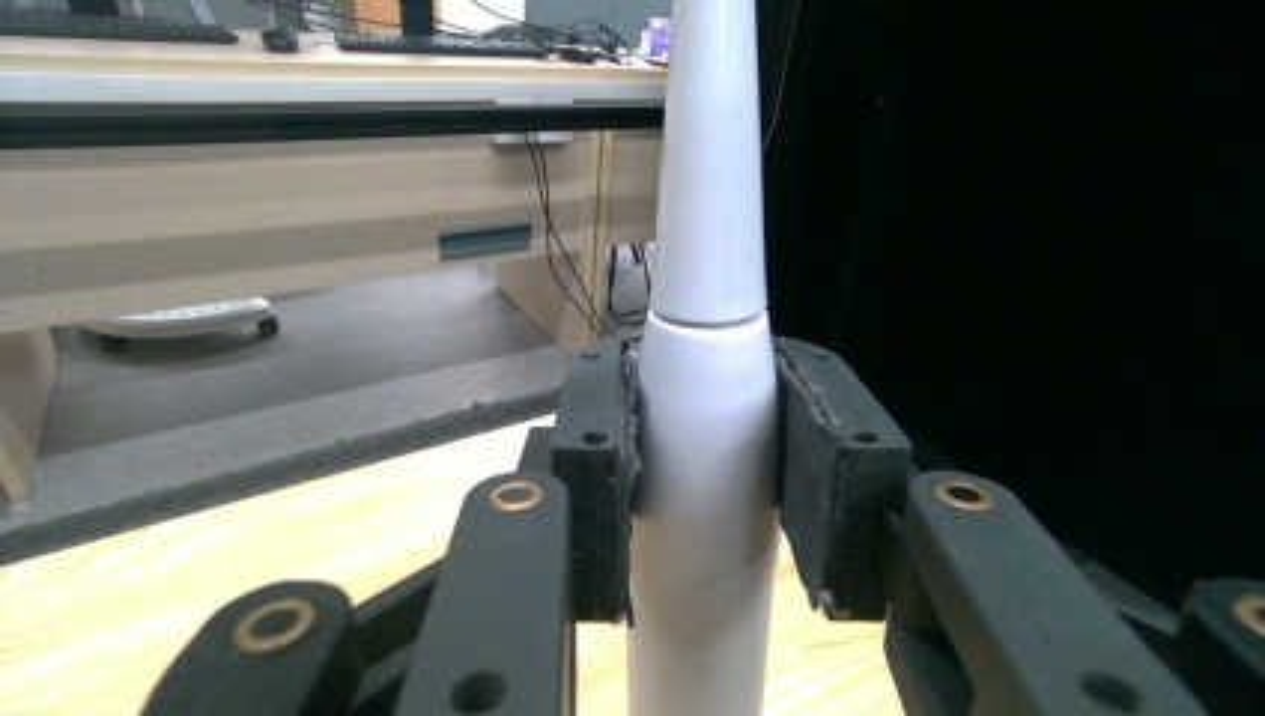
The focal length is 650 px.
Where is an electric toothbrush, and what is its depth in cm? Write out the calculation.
Location: (711, 404)
Edge pixels: (642, 356), (773, 360)
Size in pixels = √((773 - 642)² + (360 - 356)²) = 131 px
True size ≈ 1.9 cm
Depth = focal length · true size / size in pixels = 650 · 1.9 / 131 = 9.4 cm
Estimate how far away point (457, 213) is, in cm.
138.7
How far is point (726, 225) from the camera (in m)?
0.087
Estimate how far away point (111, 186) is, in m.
1.042
